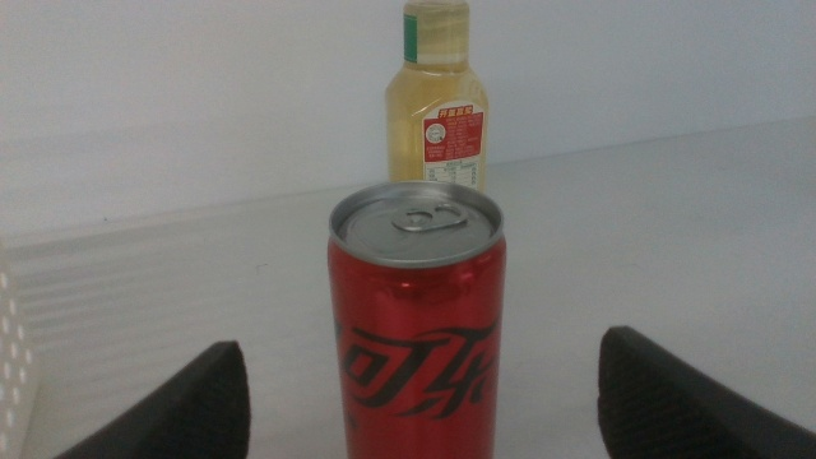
Euclidean distance, fingertips → the can @ (417, 318) (meters)? Digits only.
0.046
